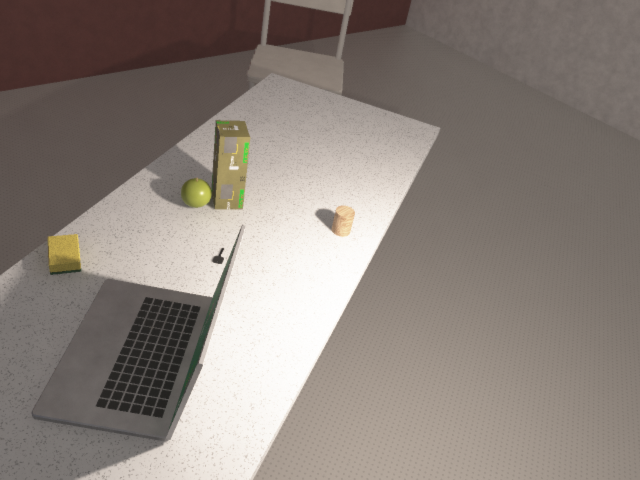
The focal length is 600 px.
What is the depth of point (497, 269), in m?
2.620
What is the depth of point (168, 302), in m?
1.190
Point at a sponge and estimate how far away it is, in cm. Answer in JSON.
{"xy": [63, 254], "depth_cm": 122.3}
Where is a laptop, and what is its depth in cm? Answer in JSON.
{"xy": [134, 358], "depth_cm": 107.1}
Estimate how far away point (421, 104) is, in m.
3.845
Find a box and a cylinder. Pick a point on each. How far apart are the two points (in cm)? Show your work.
Box: pixel (230, 164), depth ≈ 140.0 cm
Cylinder: pixel (343, 221), depth ≈ 144.3 cm
Offset in the image plane ≈ 29.8 cm
Depth offset = 144.3 - 140.0 = 4.3 cm
Distance = √(offset in the image plane² + depth offset²) = √(29.8² + 4.3²) = 30.1 cm
